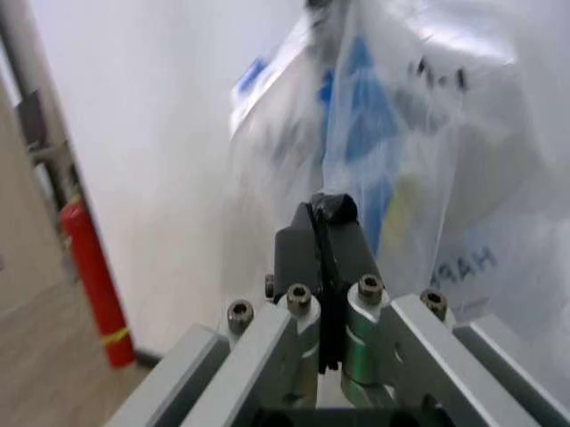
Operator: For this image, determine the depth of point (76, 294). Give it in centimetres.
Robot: Maybe 162.5 centimetres.
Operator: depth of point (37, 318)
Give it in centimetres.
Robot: Depth: 147.1 centimetres.
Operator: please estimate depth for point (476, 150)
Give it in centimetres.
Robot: Roughly 30.1 centimetres from the viewpoint.
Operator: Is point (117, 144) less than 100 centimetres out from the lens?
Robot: Yes.
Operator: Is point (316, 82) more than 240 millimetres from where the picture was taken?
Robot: Yes.
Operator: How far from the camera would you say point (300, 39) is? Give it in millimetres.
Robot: Roughly 356 millimetres.
